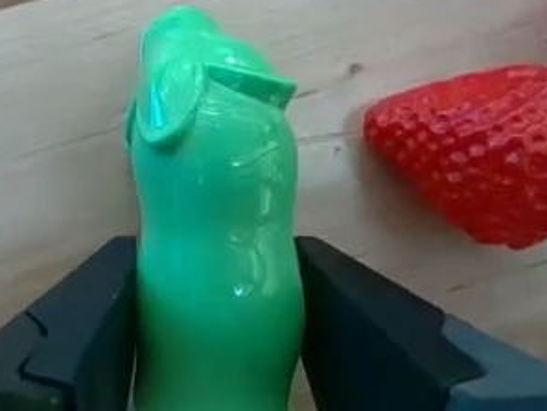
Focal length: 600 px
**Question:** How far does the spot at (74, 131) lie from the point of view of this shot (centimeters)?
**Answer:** 11.0 centimeters

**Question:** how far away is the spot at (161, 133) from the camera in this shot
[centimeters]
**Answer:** 8.6 centimeters

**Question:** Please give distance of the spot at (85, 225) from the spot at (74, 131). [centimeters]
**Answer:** 1.8 centimeters

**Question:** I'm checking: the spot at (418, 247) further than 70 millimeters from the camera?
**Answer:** Yes

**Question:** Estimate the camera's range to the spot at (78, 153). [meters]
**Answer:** 0.110 meters

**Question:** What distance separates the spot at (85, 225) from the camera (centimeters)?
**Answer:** 11.1 centimeters

